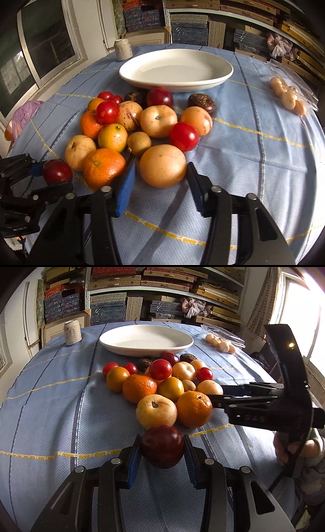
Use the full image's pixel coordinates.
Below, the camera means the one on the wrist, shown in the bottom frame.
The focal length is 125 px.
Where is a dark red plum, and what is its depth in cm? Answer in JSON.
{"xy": [162, 446], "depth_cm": 9.2}
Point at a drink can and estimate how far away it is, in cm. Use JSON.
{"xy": [72, 331], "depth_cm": 27.9}
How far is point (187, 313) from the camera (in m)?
1.07
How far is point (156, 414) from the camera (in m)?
0.12
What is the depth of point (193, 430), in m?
0.16
